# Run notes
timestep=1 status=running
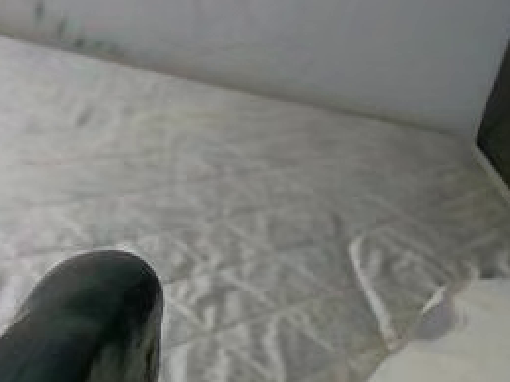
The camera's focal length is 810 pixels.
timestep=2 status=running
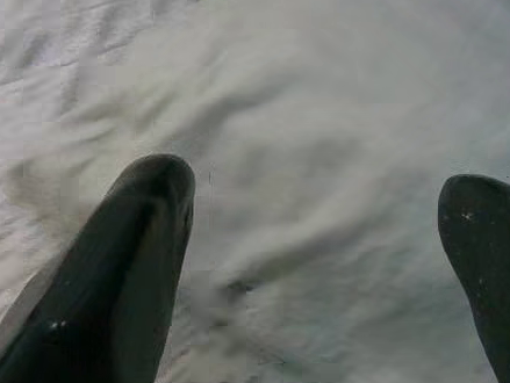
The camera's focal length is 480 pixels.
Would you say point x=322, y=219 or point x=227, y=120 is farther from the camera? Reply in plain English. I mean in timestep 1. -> Of the pair point x=322, y=219 and point x=227, y=120, the one farther out is point x=227, y=120.
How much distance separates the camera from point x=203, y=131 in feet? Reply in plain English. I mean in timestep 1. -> Point x=203, y=131 sits 4.1 ft from the camera.
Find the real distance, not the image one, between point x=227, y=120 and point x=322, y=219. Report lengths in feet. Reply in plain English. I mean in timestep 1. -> Straight-line distance, point x=227, y=120 to point x=322, y=219: 1.0 ft.
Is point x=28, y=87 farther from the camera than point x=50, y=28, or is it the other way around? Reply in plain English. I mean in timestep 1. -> Of the two, point x=28, y=87 and point x=50, y=28, the farther is point x=50, y=28.
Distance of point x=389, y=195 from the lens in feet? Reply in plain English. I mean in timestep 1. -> Point x=389, y=195 appears at a camera distance of 3.9 ft.
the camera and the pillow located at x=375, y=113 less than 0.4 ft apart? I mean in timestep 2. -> Nope.
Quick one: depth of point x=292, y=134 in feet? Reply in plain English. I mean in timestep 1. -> The camera is separated from point x=292, y=134 by 4.4 ft.
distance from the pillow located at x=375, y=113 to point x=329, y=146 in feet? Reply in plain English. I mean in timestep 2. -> A straight line from the pillow located at x=375, y=113 to point x=329, y=146 would be 0.1 ft long.
